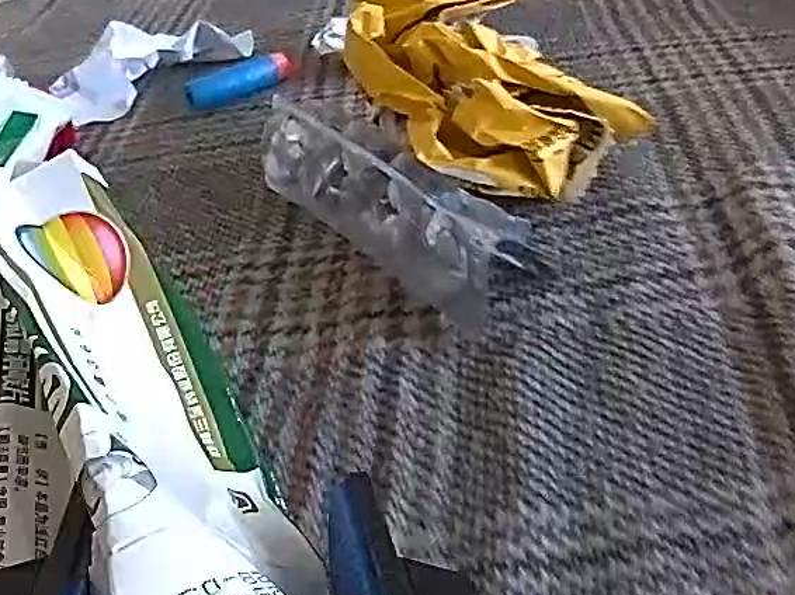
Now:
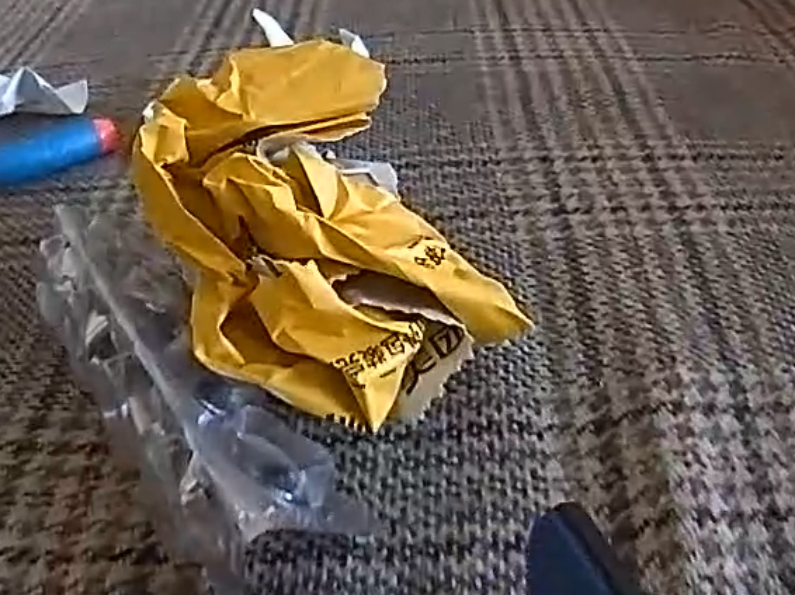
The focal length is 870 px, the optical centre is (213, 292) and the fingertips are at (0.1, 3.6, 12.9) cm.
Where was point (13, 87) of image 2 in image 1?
[190, 39]
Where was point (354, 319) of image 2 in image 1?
[532, 116]
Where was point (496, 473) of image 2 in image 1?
[640, 235]
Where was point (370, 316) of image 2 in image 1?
[541, 114]
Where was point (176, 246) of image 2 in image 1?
[388, 94]
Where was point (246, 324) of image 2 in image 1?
[452, 133]
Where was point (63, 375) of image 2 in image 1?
[295, 218]
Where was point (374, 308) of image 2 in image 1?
[542, 110]
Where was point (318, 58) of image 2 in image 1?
out of view
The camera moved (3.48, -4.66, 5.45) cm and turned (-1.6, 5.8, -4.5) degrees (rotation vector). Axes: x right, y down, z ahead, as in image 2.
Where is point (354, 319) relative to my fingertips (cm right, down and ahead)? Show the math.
Same point in image 1: (532, 116)
Lens distortion: large, but it mostly cancels out here
Without the rotation = (532, 116) rotated by (1.6, -5.8, 4.5) degrees = (450, 118)
Shift in y = 118 − 319 = -201 px
Pixels from centre = 118 − 292 = -174 px
Depth = (focal length × move down − pixels from centre × move ahead) ÷ shift = (870 × (-4.66) − (-174) × 5.45) ÷ (-201) = (-4054.2 − (-948.3)) ÷ (-201) = -3105.9 ÷ (-201) = 15.5 cm
Right of the camera = (x − centre x) × depth ÷ focal length = (354 − 213) × 15.5 ÷ 870 = 2.5 cm
Down from the camera = (y − centre y) × depth ÷ focal length = (319 − 292) × 15.5 ÷ 870 = 0.5 cm
From the fingertips = (right, down, depth) − fingertips = (2.5, 0.5, 15.5) − (0.1, 3.6, 12.9) = (2.4, -3.1, 2.6) cm
Is that point where the fingertips would close? no
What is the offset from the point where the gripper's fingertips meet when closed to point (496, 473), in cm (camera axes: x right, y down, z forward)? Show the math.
Same point in image 1: (640, 235)
Lens distortion: large, but it mostly cancels out here
Without the rotation = (640, 235) rotated by (1.6, -5.8, 4.5) degrees = (540, 242)
Shift in y = 242 − 473 = -231 px
Pixels from centre = 242 − 292 = -50 px
Depth = (focal length × move down − pixels from centre × move ahead) ÷ shift = (870 × (-4.66) − (-50) × 5.45) ÷ (-231) = (-4054.2 − (-272.5)) ÷ (-231) = -3781.7 ÷ (-231) = 16.4 cm
Right of the camera ≈ 5.6 cm
Down from the camera ≈ 3.6 cm
From the fingertips = (right, down, depth) − fingertips = (5.6, 3.6, 16.4) − (0.1, 3.6, 12.9) = (5.5, 0.0, 3.5) cm
Is that point where the fingertips would close? no
